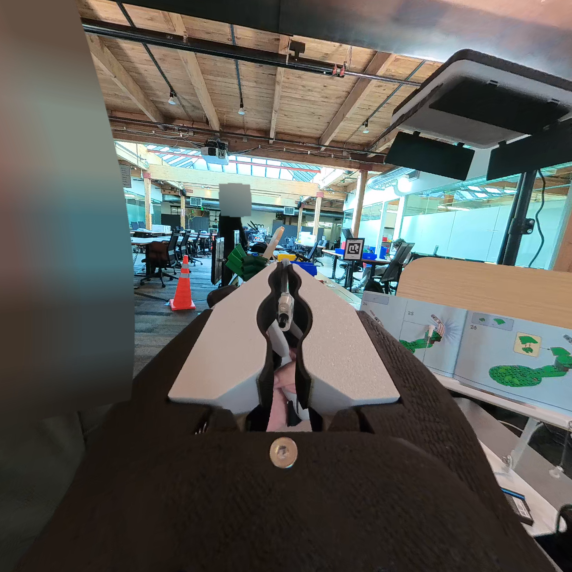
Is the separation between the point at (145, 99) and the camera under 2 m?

no

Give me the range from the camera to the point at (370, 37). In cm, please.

158.4 cm

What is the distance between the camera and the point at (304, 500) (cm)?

4.4 cm

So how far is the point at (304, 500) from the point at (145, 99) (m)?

6.344 m

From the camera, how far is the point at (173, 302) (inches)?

122.4 in

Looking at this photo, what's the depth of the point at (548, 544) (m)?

0.341 m

